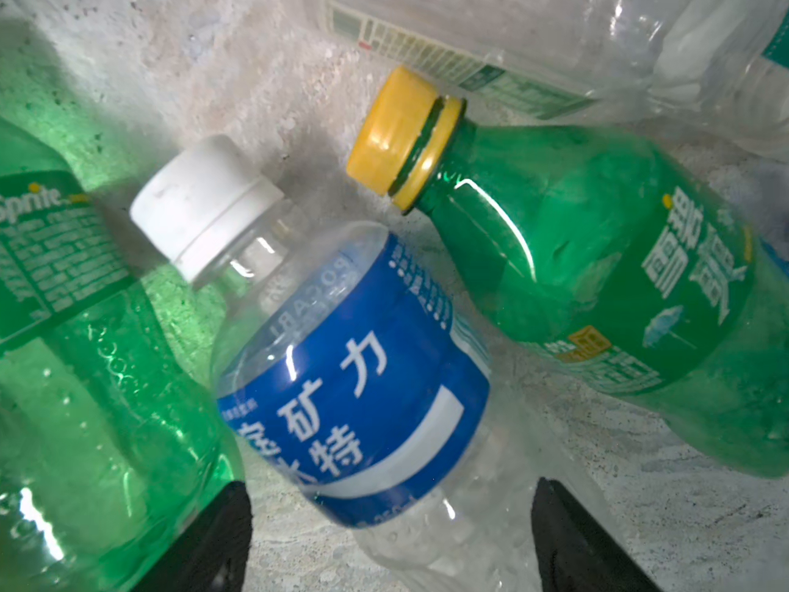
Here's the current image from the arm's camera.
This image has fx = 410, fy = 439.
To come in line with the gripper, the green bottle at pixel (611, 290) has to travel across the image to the left.
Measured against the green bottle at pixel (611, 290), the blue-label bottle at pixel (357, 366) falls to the left in the image.
